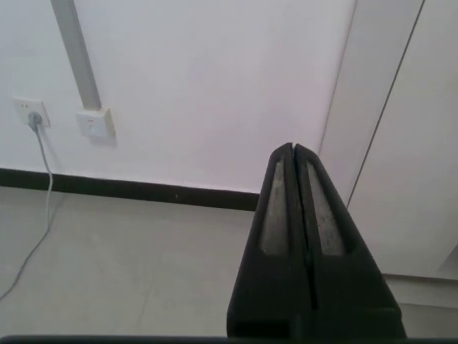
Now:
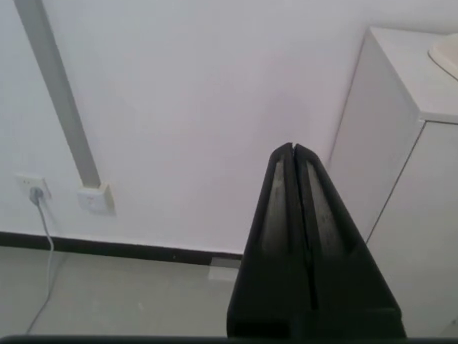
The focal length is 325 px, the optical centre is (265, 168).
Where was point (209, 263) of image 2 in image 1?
[212, 204]
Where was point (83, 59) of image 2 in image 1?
out of view
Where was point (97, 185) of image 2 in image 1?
[98, 107]
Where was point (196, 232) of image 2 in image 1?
[199, 166]
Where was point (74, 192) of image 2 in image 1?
[74, 117]
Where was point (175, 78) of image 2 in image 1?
out of view
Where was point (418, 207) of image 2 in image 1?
[435, 47]
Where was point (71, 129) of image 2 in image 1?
[72, 36]
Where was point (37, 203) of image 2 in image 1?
[36, 130]
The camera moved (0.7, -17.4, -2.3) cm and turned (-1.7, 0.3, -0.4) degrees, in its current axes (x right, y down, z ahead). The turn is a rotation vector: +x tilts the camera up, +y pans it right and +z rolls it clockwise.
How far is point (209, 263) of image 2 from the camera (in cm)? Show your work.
In image 1: (212, 204)
Lens distortion: small
Without the rotation = (212, 204) rotated by (1.7, -0.3, 0.4) degrees = (210, 194)
Shift in y = 194 - 263 = -69 px
Pixels from centre = 194 - 168 = 26 px
Depth = (focal length * move down - pixels from centre * move ahead) / shift = (325 * (-17.4) - 26 * (-2.3)) / (-69) = (-5655 - (-59.8)) / (-69) = -5595.2 / (-69) = 81.1 cm
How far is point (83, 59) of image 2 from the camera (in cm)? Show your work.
In image 1: out of view, so can't triangulate
Depth by eye ~ 49.7 cm
